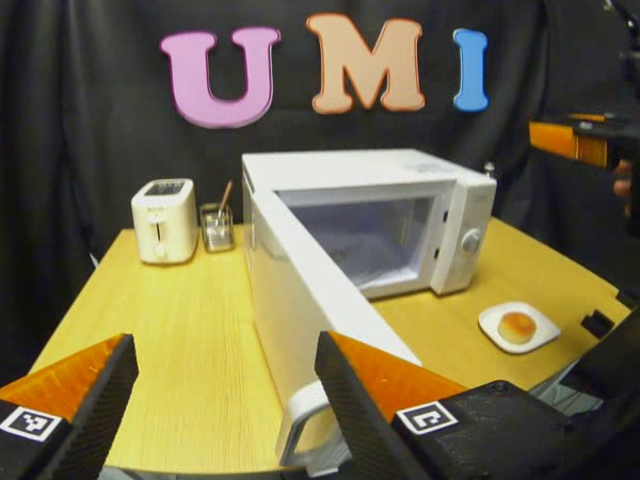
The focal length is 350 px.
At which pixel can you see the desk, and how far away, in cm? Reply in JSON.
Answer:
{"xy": [181, 356], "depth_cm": 46.5}

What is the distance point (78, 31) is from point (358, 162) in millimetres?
855

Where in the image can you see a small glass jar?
(217, 227)

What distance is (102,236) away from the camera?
2.994 ft

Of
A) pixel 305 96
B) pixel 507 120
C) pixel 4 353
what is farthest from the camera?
pixel 507 120

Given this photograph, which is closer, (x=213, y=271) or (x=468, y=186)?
(x=468, y=186)

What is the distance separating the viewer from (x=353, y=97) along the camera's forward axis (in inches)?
35.03

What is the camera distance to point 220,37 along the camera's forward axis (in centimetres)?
73.3

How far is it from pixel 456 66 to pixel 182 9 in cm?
86.5

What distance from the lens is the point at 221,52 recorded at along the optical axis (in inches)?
29.74

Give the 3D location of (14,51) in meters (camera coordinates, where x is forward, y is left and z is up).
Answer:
(0.446, 0.707, 0.508)

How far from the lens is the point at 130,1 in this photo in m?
0.602

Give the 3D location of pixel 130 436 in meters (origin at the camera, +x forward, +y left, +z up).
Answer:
(0.308, 0.200, -0.290)

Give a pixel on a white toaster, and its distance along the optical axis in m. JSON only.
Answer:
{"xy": [165, 222], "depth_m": 0.669}

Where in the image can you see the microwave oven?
(383,222)

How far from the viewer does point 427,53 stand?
878mm

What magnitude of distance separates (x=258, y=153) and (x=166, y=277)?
1.557ft

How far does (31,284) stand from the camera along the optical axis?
25.59 inches

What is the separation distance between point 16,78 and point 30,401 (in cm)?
90.8

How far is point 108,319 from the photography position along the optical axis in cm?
50.6

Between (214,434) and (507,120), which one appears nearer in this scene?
(214,434)

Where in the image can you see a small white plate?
(537,340)
